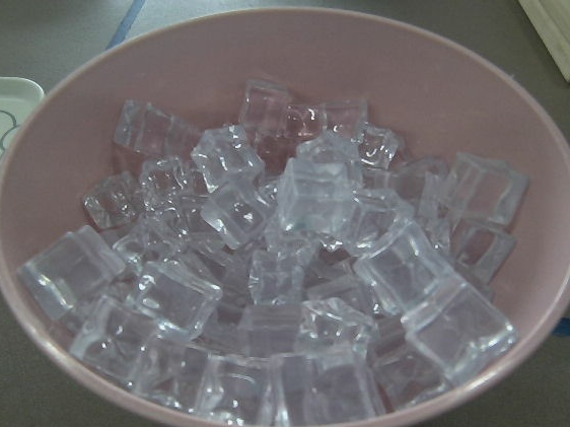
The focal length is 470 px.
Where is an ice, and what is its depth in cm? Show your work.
Pixel: (78, 266)
Edges: (35, 297), (107, 245)
Size in the image = √((107 - 35)² + (297 - 245)²) = 89 px
Physical size ≈ 3.0 cm
Depth = focal length · physical size / size in the image = 470 · 3.0 / 89 = 15.8 cm
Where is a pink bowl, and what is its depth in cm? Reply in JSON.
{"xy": [430, 88], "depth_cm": 20.8}
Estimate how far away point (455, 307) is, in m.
0.139
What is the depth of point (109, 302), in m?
0.136
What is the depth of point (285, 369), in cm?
13.3
